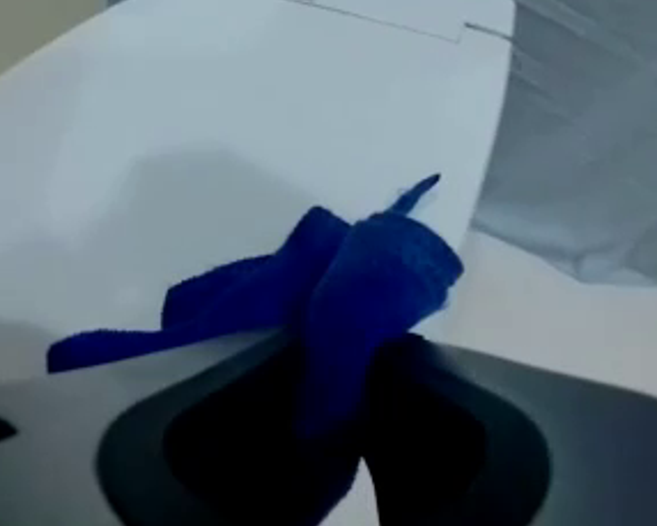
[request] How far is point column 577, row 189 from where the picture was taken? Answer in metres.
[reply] 0.553m.
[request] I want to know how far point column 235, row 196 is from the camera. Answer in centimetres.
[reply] 18.2cm.
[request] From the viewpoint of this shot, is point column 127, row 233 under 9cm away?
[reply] No.
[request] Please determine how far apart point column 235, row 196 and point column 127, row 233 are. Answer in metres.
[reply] 0.061m.
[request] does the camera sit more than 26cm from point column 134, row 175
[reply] No.
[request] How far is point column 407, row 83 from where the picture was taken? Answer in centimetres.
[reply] 22.6cm.
